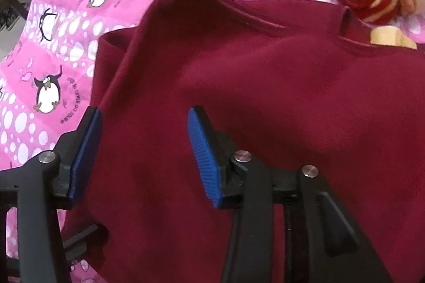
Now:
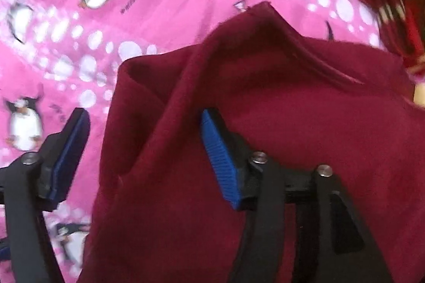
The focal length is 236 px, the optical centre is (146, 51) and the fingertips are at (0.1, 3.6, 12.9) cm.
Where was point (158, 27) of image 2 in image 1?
[137, 13]
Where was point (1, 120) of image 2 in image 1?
[30, 93]
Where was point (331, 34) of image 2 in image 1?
out of view
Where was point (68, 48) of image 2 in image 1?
[80, 37]
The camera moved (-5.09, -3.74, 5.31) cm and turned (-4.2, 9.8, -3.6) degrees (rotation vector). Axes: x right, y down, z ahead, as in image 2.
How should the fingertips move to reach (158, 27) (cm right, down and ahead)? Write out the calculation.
Same point in image 1: (137, 13)
Lens distortion: small
Corrected for the turn = (137, 13) rotated by (4.2, -9.8, 3.6) degrees = (99, -8)
Disparity in x = 99 - 158 = -59 px
Pixels from centre = 99 - 146 = -47 px
Depth = (focal length * move right - pixels from centre * move ahead) / disparity = (236 * (-5.09) - (-47) * 5.31) / (-59) = (-1201.24 - (-249.57)) / (-59) = -951.67 / (-59) = 16.1 cm
Right of the camera = (x - centre x) * depth / focal length = (158 - 146) * 16.1 / 236 = 0.8 cm
Down from the camera = (y - centre y) * depth / focal length = (27 - 51) * 16.1 / 236 = -1.6 cm
Offset = (right, down, depth) - fingertips = (0.8, -1.6, 16.1) - (0.1, 3.6, 12.9) = (0.7, -5.2, 3.2) cm
Between the fingers? no
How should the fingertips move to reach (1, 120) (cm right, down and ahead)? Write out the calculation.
Same point in image 1: (30, 93)
Lens distortion: too large to triangulate
Depth by eye: about 17.0 cm
Right of the camera: about -12.6 cm
Down from the camera: about 6.0 cm
Offset = (right, down, depth) - fingertips = (-12.6, 6.0, 17.0) - (0.1, 3.6, 12.9) = (-12.7, 2.4, 4.1) cm
Between the fingers? no
